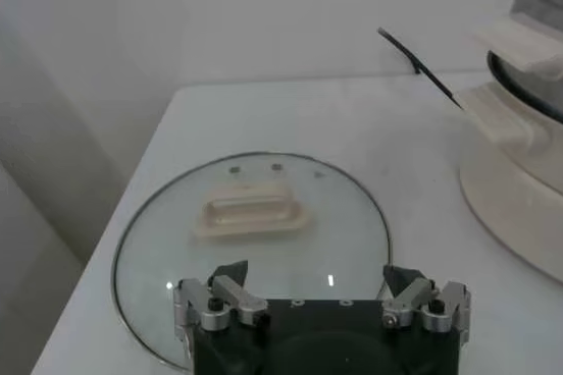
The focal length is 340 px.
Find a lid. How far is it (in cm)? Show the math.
Position in the image: (272, 210)
Edge pixels: (113, 294), (374, 200)
Apparent size = √((374 - 113)² + (294 - 200)²) = 277 px
Real size ≈ 28.6 cm
Depth = focal length · real size / apparent size = 340 · 28.6 / 277 = 35.1 cm
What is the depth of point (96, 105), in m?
0.636
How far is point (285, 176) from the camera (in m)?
0.423
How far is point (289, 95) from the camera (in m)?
0.591
